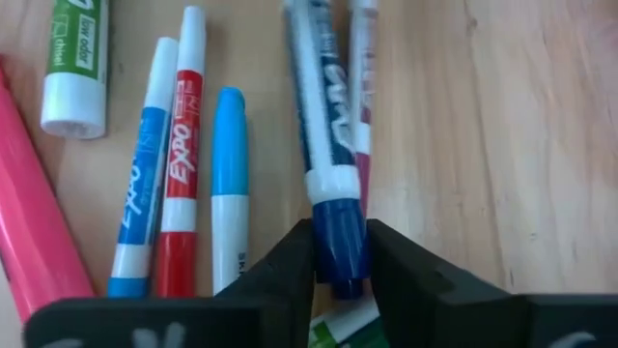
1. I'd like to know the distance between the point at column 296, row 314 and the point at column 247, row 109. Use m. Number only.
0.084
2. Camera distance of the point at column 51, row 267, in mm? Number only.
96
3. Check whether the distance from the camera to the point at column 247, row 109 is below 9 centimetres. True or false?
False.
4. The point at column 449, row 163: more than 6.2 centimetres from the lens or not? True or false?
True.
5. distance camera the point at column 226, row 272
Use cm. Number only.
10.1
